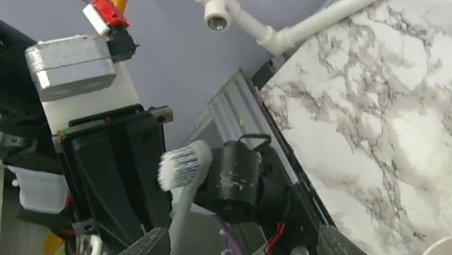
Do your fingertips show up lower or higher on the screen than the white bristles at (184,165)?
lower
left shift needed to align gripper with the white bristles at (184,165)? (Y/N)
Y
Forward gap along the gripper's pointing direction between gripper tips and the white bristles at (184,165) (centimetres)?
1.6 centimetres
